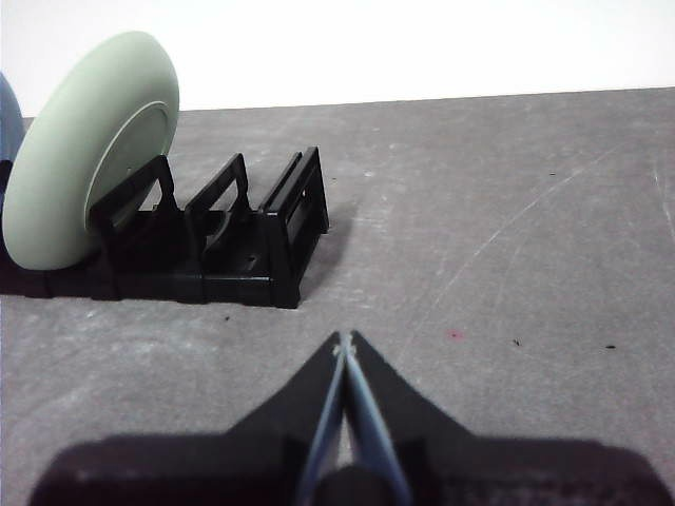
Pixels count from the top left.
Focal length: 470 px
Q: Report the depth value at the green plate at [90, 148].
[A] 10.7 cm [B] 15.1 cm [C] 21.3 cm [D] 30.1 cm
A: [D] 30.1 cm
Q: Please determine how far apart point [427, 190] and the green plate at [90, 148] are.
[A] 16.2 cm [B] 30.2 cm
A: [B] 30.2 cm
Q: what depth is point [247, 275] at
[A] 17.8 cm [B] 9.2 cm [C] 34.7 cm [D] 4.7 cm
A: [C] 34.7 cm
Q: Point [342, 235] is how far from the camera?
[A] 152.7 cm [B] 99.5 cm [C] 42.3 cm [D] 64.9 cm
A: [C] 42.3 cm
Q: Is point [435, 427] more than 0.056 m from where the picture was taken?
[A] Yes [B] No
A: [A] Yes
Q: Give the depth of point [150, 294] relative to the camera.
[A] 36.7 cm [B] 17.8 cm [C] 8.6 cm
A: [A] 36.7 cm
